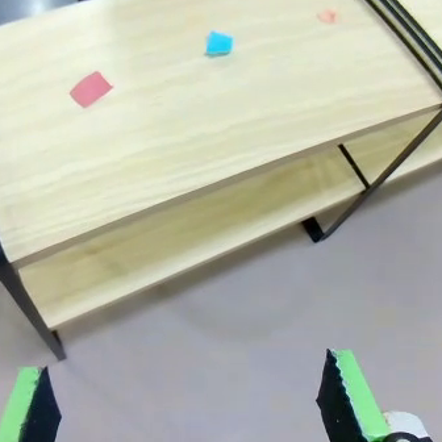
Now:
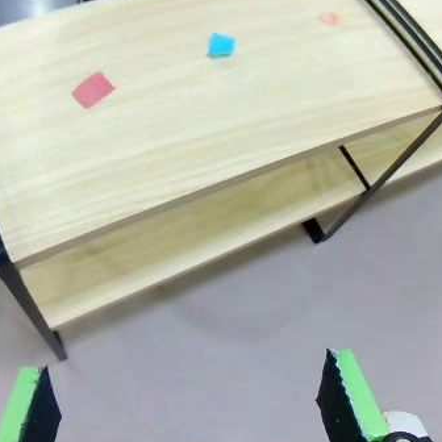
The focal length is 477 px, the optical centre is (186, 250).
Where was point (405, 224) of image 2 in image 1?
[405, 223]
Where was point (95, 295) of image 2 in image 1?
[93, 295]
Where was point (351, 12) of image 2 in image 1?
[350, 11]
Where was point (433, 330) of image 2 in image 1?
[433, 329]
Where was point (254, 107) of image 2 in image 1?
[252, 106]
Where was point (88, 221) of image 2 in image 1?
[86, 221]
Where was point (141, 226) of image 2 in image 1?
[139, 226]
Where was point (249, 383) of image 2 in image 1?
[248, 383]
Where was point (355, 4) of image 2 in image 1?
[354, 3]
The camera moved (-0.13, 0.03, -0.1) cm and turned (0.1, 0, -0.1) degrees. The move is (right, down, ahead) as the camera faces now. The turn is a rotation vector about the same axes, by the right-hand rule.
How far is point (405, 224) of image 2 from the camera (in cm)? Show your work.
Match in image 1: (405, 223)
Lens distortion: too large to triangulate
Estimated depth ≈ 73.3 cm
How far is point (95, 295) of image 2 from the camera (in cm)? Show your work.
Match in image 1: (93, 295)
Lens distortion: small
With the camera's turn undone = (93, 295) rotated by (-0.1, 0, 0.1) degrees = (93, 296)
Disparity in x = 93 - 95 = -2 px, too small to triangulate
Estimated depth ≈ 45.4 cm
